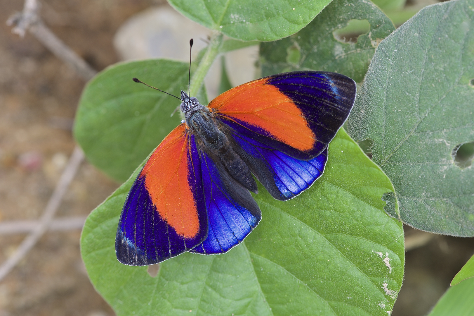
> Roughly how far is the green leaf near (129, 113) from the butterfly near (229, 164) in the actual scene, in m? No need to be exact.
0.04
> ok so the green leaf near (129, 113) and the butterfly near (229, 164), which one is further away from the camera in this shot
green leaf
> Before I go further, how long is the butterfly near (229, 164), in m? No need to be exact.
0.05
